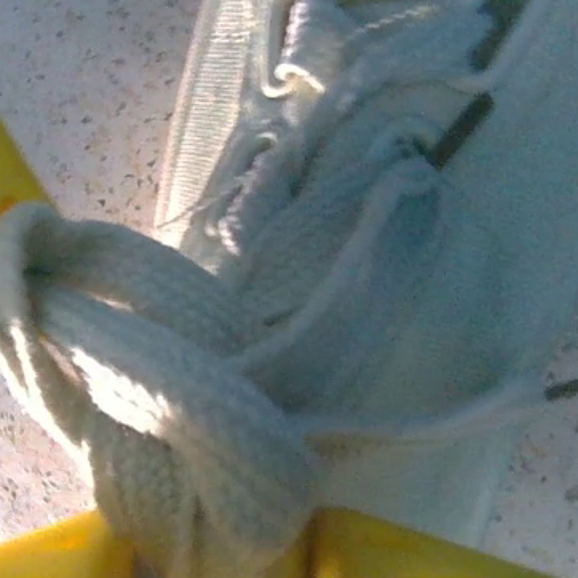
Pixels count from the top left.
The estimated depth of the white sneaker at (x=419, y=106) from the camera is 95 millimetres.
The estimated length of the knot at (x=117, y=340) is 49 millimetres.
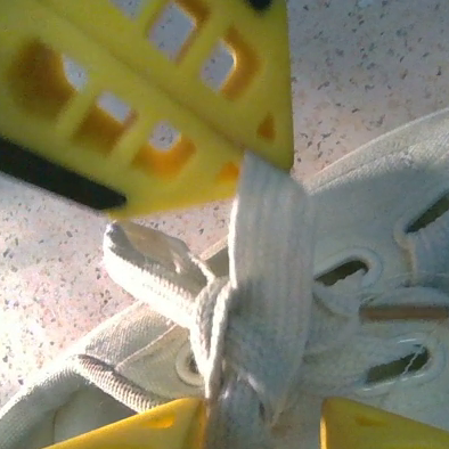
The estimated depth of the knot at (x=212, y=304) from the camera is 91 millimetres.
